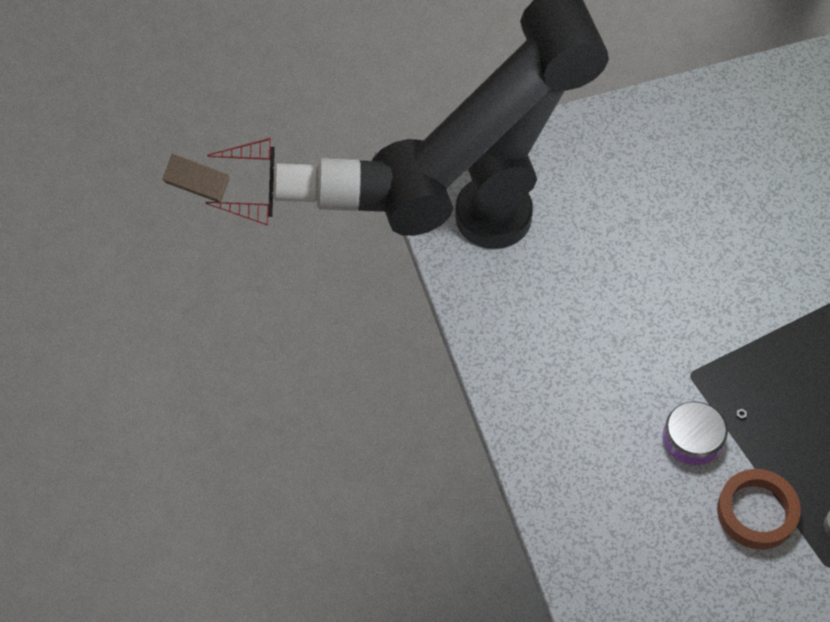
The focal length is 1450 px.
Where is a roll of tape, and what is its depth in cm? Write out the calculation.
Position in the image: (769, 484)
Edge pixels: (720, 493), (796, 525)
Size in the image = √((796 − 720)² + (525 − 493)²) = 82 px
Actual size ≈ 10.6 cm
Distance from the camera = focal length × actual size ÷ size in the image = 1450 × 10.6 ÷ 82 = 187.4 cm
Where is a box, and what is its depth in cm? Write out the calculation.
Position in the image: (196, 178)
Edge pixels: (167, 167), (225, 189)
Size in the image = √((225 − 167)² + (189 − 167)²) = 62 px
Actual size ≈ 8.0 cm
Distance from the camera = focal length × actual size ÷ size in the image = 1450 × 8.0 ÷ 62 = 187.1 cm
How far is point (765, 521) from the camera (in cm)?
194.4
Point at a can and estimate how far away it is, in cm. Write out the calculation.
Position in the image: (695, 433)
Edge pixels: (666, 423), (725, 443)
Size in the image = √((725 − 666)² + (443 − 423)²) = 62 px
Actual size ≈ 8.3 cm
Distance from the camera = focal length × actual size ÷ size in the image = 1450 × 8.3 ÷ 62 = 194.1 cm
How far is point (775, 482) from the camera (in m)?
1.95
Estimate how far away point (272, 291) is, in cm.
311.8
